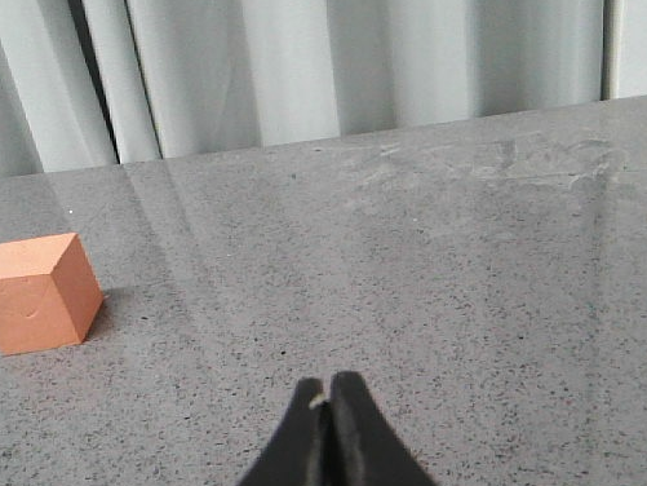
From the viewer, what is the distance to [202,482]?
0.327 meters

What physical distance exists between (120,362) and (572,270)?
31.5 cm

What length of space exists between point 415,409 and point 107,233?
1.285 ft

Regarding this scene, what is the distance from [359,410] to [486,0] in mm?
680

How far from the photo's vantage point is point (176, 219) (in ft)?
2.052

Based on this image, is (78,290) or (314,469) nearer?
(314,469)

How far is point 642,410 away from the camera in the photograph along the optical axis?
0.323 metres

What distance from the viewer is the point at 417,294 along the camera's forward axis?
446 millimetres

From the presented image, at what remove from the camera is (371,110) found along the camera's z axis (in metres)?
0.763

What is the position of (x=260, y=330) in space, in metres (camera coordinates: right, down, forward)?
(-0.044, 0.060, 0.437)

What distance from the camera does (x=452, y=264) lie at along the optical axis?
473 mm

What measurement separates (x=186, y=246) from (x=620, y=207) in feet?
1.198

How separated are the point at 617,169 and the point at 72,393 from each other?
0.477 metres

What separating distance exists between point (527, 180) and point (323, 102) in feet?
0.917

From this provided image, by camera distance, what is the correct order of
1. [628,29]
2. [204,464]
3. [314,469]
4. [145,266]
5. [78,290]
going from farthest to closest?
[628,29], [145,266], [78,290], [204,464], [314,469]

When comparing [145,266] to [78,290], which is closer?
[78,290]

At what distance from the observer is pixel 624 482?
0.287 meters

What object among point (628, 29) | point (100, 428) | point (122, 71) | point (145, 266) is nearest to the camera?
point (100, 428)

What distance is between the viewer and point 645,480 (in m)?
0.287

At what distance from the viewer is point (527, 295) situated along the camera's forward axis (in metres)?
0.424

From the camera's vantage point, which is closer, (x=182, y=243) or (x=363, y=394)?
(x=363, y=394)

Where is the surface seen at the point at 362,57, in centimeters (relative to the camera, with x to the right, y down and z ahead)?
(4.4, -21.2, 73.1)

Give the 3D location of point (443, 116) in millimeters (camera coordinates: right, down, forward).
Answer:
(143, -150, 758)
